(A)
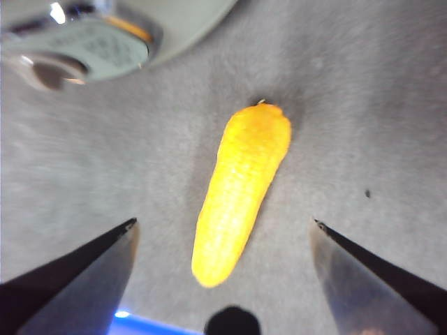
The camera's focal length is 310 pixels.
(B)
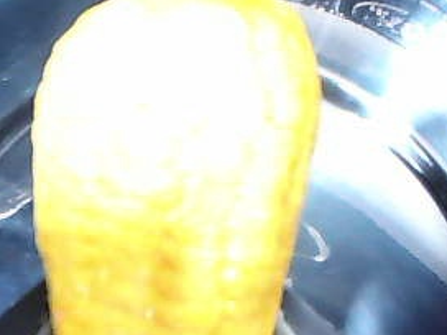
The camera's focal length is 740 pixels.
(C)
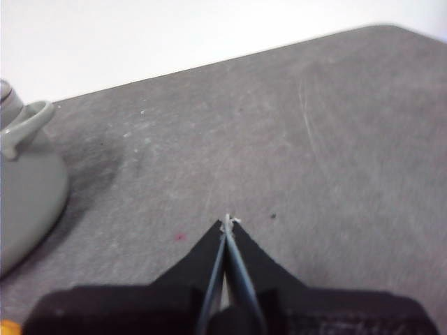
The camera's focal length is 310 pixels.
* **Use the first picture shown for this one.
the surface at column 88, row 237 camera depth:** 284 millimeters
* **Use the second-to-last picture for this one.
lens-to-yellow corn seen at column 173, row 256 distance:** 96 millimeters
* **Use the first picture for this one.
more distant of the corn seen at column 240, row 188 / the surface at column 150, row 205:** the surface at column 150, row 205
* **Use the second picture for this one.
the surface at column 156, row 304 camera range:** 97 millimeters
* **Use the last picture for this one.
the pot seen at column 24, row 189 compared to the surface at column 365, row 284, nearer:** the surface at column 365, row 284
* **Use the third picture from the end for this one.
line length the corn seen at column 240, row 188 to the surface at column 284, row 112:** 67 millimeters
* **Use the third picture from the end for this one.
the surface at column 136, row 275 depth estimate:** 272 millimeters
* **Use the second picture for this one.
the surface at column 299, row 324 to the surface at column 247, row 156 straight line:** 29 millimeters
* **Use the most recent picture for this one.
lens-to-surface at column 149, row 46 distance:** 687 millimeters
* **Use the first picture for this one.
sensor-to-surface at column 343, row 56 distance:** 217 millimeters
